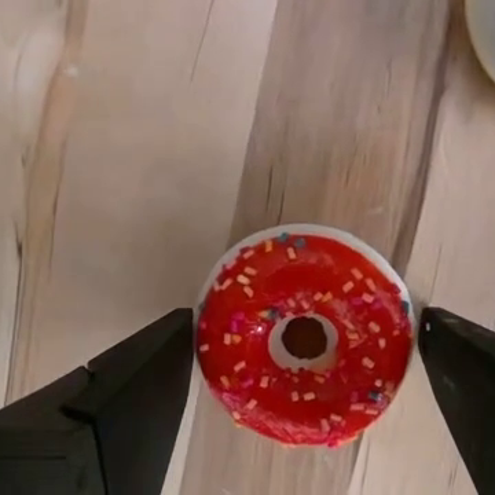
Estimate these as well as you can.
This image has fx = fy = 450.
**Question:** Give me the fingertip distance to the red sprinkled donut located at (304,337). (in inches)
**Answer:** 0.3 in

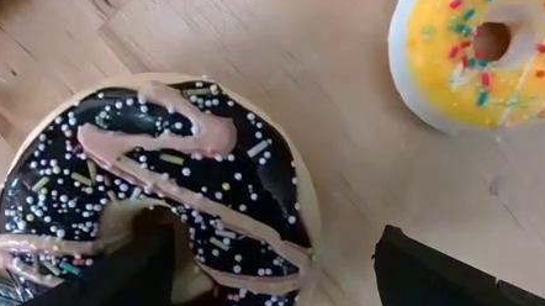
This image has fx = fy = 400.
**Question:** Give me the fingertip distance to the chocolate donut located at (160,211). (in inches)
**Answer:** 1.4 in

